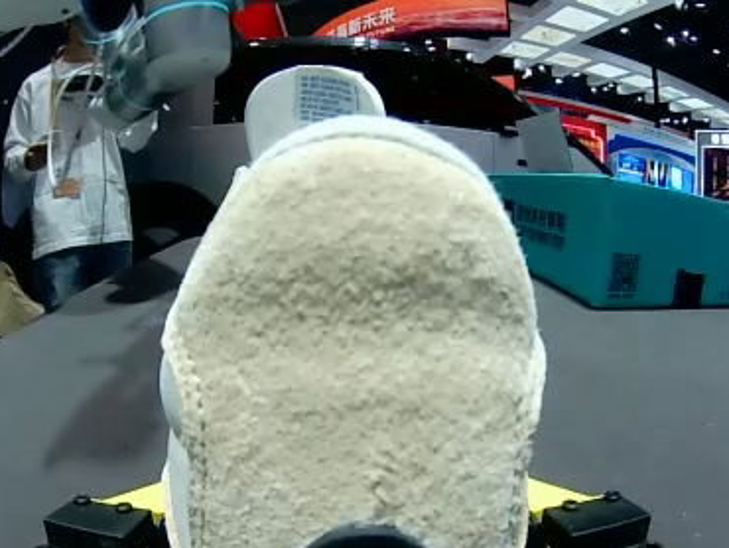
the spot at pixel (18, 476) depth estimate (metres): 0.131
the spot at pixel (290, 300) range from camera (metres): 0.058
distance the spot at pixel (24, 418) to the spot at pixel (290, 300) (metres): 0.241
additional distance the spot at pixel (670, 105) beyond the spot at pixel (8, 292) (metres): 4.317
